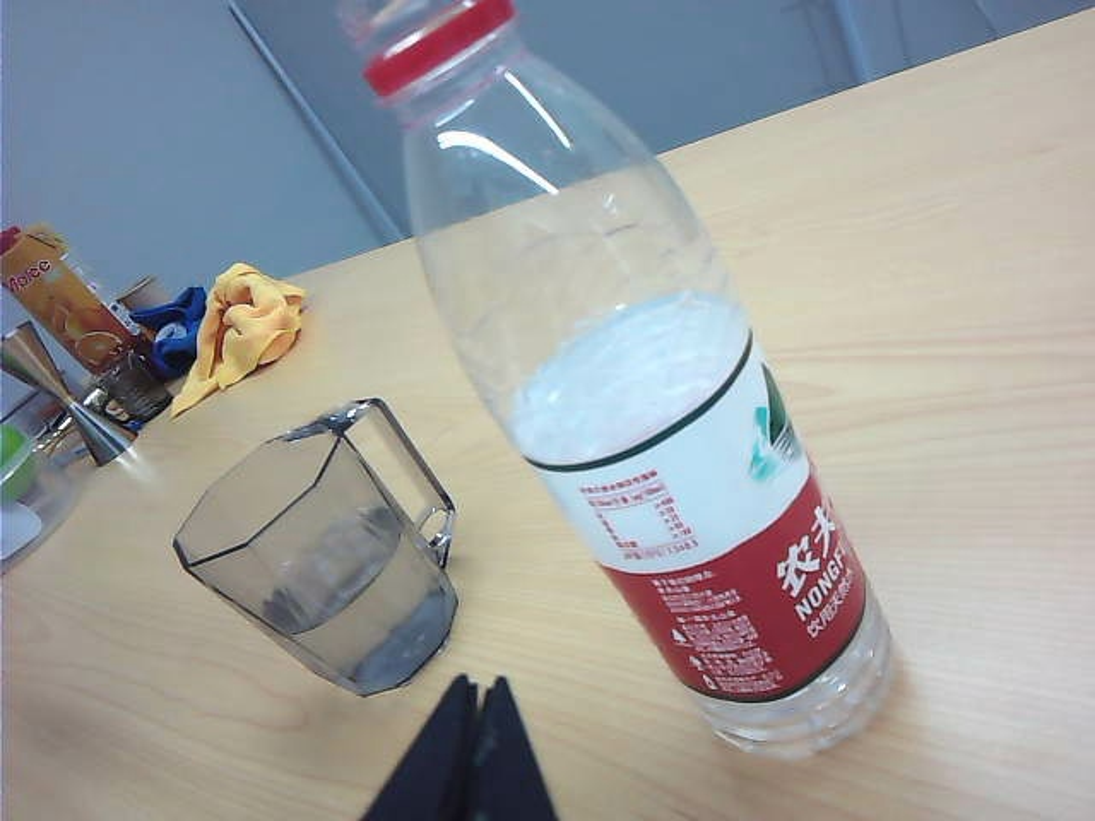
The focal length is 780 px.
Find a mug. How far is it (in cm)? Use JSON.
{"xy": [327, 555], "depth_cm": 30.0}
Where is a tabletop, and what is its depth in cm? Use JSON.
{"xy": [958, 308], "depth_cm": 34.7}
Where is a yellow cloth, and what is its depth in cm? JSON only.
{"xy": [245, 327], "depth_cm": 83.5}
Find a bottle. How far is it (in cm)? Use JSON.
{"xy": [651, 413], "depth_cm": 16.0}
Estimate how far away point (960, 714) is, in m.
0.217
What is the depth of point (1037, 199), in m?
0.378
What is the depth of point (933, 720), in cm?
22.0
